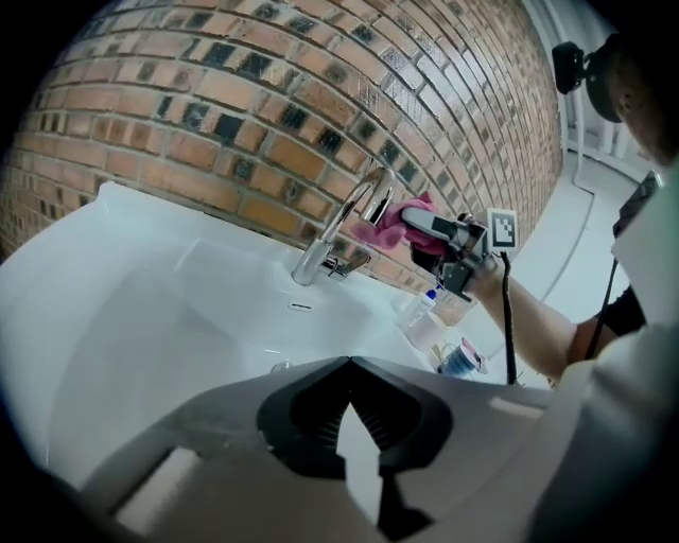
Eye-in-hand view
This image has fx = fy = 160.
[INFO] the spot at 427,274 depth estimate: 59 cm.
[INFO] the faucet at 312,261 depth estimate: 31 cm.
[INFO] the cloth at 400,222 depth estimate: 23 cm.
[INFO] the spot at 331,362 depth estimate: 9 cm.
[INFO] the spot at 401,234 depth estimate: 23 cm.
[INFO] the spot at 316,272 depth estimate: 33 cm.
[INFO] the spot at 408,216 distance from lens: 22 cm.
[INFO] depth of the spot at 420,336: 40 cm.
